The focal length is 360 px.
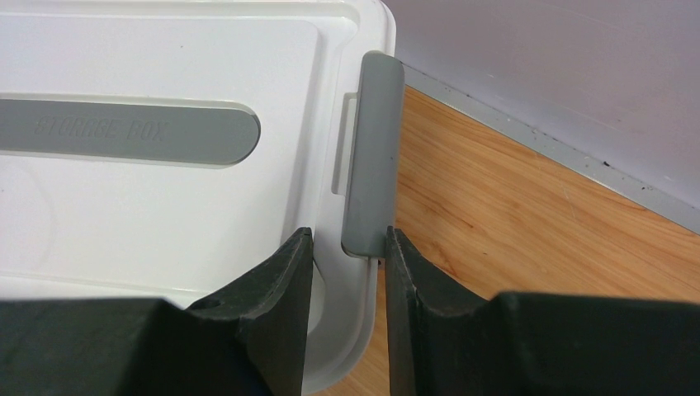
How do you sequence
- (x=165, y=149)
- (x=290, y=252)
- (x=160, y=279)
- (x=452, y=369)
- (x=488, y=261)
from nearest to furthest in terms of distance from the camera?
(x=452, y=369) < (x=290, y=252) < (x=160, y=279) < (x=165, y=149) < (x=488, y=261)

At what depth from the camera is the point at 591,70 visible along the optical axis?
0.878ft

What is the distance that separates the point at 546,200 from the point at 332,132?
0.230m

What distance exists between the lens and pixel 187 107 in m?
0.179

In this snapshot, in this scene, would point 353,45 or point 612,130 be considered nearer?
point 353,45

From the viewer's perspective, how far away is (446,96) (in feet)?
1.189

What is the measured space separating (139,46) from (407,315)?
0.207 m

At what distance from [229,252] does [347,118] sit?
81 mm

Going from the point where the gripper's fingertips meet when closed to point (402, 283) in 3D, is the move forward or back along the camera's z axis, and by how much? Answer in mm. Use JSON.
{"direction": "back", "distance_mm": 60}

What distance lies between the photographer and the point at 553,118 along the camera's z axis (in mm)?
325

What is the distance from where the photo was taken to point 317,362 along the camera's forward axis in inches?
5.10

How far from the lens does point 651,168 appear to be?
0.996 feet

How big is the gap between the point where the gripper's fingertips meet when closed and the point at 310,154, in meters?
0.043

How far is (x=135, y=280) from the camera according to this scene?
5.95 inches

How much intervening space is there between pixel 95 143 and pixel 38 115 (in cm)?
4.2

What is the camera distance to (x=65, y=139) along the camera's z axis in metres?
0.178

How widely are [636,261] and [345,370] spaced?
276mm

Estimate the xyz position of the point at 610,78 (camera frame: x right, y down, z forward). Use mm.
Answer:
(199, -88, 263)

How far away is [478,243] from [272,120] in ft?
0.675

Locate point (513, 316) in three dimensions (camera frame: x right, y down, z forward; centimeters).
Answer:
(1.7, 1.2, 3.6)

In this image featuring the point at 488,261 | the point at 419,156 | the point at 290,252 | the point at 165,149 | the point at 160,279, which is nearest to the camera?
the point at 290,252

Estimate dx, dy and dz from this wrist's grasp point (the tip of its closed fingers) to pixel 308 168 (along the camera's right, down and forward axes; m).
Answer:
(-0.012, -0.031, 0.016)

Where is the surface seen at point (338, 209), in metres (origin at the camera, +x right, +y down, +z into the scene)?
(-0.003, 0.006, 0.151)

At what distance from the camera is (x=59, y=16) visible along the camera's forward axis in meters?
0.212

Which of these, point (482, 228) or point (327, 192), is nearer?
point (327, 192)

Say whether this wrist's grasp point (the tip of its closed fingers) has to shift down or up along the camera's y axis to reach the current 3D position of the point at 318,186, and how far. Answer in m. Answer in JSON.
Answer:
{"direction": "up", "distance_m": 0.022}

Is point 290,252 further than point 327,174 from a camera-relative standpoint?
No
